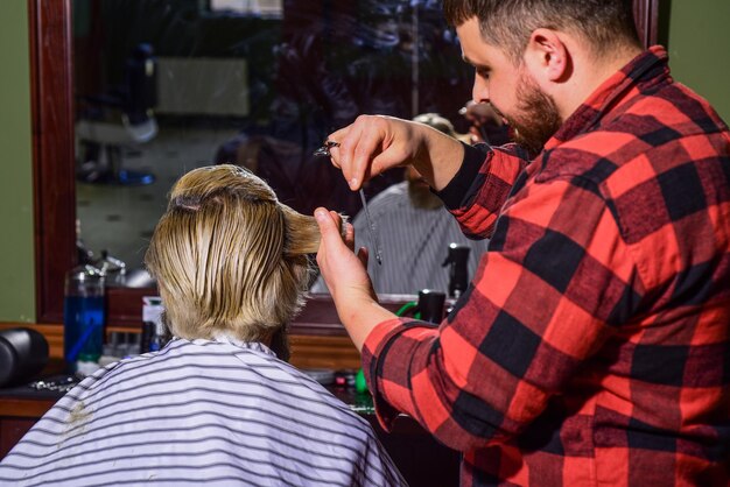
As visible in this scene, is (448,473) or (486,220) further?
(448,473)

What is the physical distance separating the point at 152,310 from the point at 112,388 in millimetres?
1020

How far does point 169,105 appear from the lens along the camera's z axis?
140 inches

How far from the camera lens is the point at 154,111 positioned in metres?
3.92

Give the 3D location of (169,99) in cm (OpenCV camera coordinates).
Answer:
(-71, -53, 354)

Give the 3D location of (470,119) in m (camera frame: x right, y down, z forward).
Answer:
(0.33, -0.38, 2.99)

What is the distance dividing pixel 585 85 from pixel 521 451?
1.64 ft

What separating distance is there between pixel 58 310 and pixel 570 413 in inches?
78.7

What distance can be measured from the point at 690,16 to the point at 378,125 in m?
1.37

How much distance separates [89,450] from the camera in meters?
1.71

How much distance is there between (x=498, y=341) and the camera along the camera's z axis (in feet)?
3.83

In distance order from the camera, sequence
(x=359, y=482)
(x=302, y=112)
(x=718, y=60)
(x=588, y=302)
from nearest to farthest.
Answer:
(x=588, y=302) < (x=359, y=482) < (x=718, y=60) < (x=302, y=112)

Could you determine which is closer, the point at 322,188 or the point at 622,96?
the point at 622,96

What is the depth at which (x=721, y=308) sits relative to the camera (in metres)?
1.24

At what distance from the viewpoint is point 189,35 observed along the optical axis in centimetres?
314

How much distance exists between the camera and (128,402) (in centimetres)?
173

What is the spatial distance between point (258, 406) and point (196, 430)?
114mm

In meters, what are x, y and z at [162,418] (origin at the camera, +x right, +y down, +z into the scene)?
(-0.35, 0.30, 1.68)

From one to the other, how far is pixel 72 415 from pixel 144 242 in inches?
37.1

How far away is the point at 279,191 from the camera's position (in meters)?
3.12

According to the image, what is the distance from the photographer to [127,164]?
3.94 metres

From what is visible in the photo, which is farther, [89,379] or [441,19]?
[441,19]

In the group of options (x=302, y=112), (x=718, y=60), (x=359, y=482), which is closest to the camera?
(x=359, y=482)
